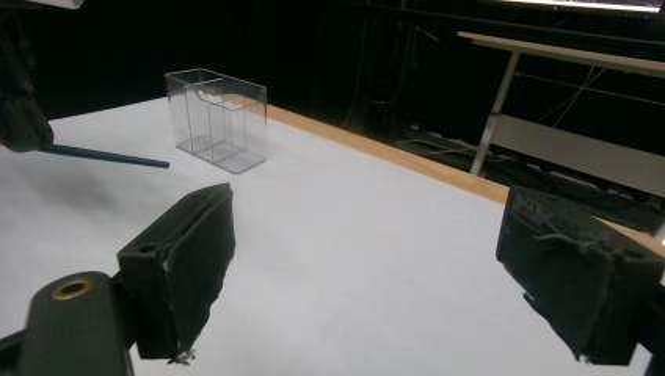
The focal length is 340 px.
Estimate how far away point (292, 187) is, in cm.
42.1
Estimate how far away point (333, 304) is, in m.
0.273
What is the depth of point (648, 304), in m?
0.062
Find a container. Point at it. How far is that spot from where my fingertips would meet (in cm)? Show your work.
Where the fingertips would meet: pixel (359, 207), depth ≈ 11.2 cm
Container: pixel (215, 118), depth ≈ 40.3 cm
Ahead = object depth - fingertip depth = 40.3 - 11.2 = 29.1 cm
Right of the fingertips ≈ -14.7 cm
Down from the fingertips ≈ -8.9 cm
Total distance = sqrt(ahead^2 + right^2 + down^2) = sqrt(29.1^2 + (-14.7)^2 + (-8.9)^2) = 33.8 cm
